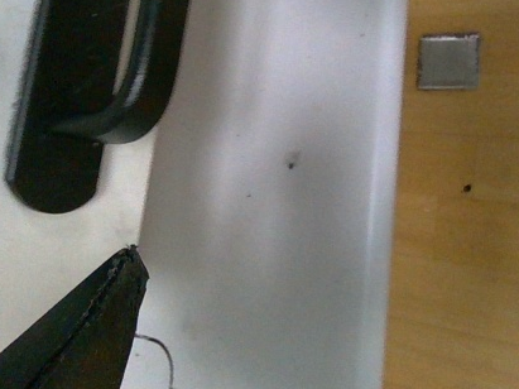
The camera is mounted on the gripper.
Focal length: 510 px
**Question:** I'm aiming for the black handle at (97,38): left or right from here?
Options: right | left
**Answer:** left

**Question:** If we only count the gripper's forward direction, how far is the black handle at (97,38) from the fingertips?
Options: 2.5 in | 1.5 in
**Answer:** 2.5 in

